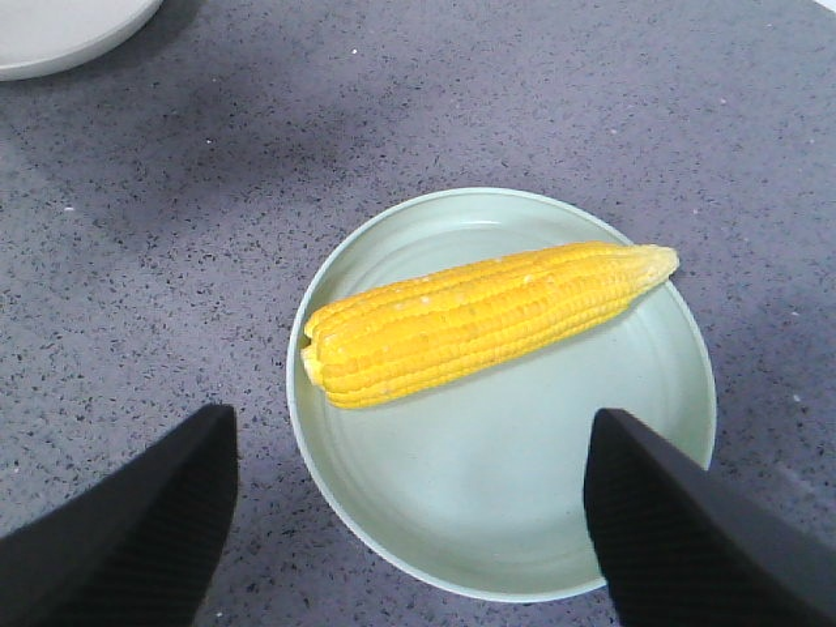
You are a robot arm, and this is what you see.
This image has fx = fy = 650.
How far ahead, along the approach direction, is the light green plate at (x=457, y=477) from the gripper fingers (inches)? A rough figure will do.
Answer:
around 5 inches
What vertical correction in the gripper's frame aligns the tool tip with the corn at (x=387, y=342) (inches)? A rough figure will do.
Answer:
down by 2 inches
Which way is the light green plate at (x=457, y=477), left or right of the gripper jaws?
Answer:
right
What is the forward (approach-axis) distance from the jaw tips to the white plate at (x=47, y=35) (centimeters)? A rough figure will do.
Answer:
around 31 centimeters
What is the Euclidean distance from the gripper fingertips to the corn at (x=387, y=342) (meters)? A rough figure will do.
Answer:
around 0.15 meters
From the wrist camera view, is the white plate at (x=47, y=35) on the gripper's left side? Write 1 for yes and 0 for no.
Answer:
1
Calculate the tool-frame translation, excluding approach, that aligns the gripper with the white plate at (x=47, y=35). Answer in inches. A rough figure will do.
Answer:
left by 8 inches, up by 3 inches
